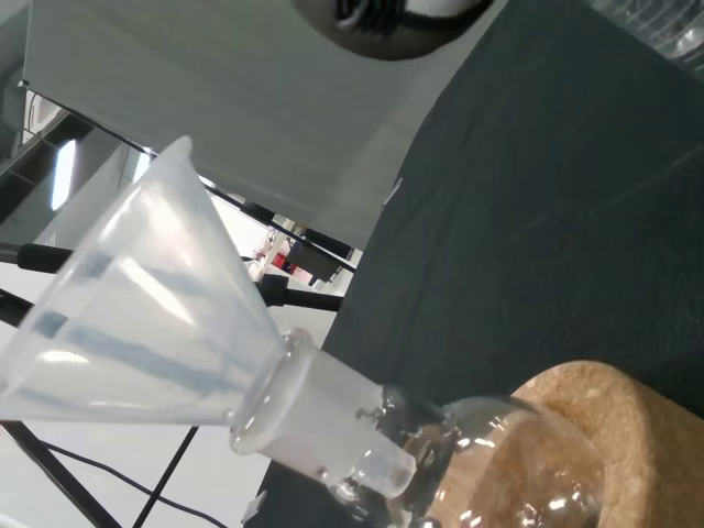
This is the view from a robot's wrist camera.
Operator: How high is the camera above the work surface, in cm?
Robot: It's 10.5cm up.
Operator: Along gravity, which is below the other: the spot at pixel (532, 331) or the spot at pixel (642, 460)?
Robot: It's the spot at pixel (532, 331).
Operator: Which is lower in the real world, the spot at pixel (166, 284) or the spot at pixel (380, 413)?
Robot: It's the spot at pixel (380, 413).
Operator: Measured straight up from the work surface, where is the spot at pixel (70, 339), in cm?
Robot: It's 12.2cm up.
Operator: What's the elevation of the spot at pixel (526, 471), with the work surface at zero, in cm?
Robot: It's 3.9cm up.
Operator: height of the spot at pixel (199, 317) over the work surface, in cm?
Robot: It's 10.8cm up.
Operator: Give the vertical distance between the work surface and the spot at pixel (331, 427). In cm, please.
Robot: Its height is 7.6cm.
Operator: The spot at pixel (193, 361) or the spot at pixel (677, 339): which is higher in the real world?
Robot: The spot at pixel (193, 361) is higher.
